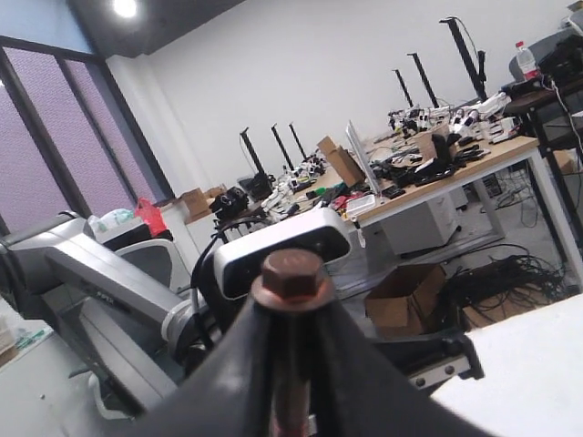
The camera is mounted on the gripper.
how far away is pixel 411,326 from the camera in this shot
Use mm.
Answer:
about 1908mm
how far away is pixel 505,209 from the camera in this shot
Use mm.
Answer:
about 3012mm
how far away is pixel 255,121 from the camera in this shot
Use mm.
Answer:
about 4179mm
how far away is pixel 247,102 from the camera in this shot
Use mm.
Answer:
about 4150mm
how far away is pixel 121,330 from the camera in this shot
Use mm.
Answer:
about 489mm
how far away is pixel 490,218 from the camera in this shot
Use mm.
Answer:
about 2760mm
